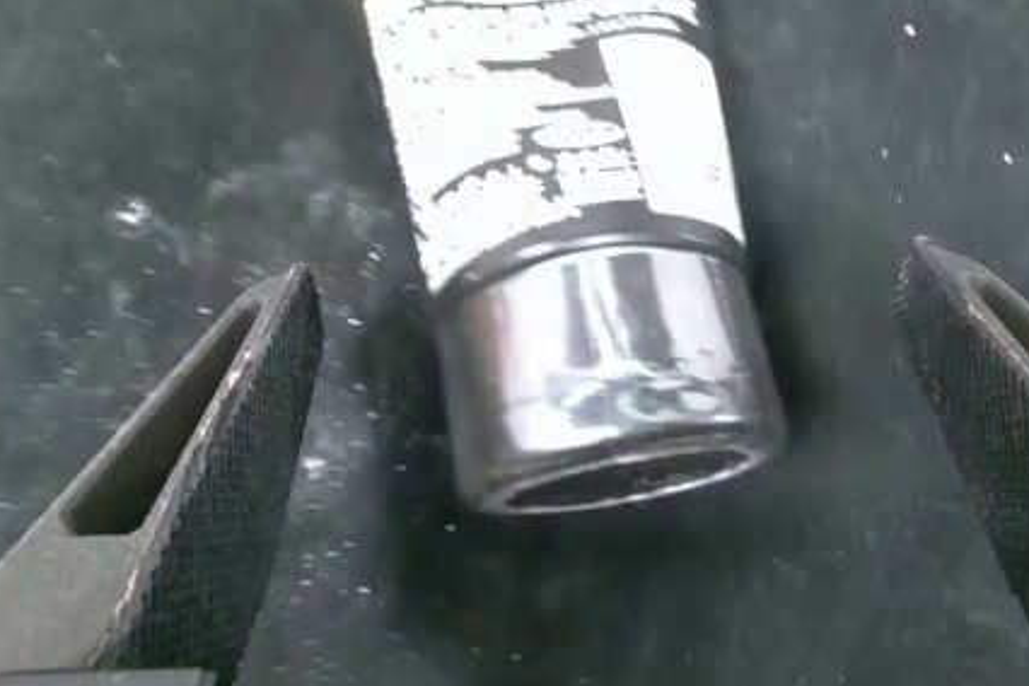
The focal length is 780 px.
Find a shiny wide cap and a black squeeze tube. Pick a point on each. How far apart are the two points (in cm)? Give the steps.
Shiny wide cap: pixel (609, 380), depth ≈ 9.9 cm
Black squeeze tube: pixel (549, 92), depth ≈ 11.9 cm
Gap across the image ≈ 4.3 cm
Depth gap = 11.9 - 9.9 = 2.0 cm
Distance = √(gap across the image² + depth gap²) = √(4.3² + 2.0²) = 4.7 cm
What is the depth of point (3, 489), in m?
0.14
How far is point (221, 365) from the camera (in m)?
0.10
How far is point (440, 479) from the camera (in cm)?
13.9
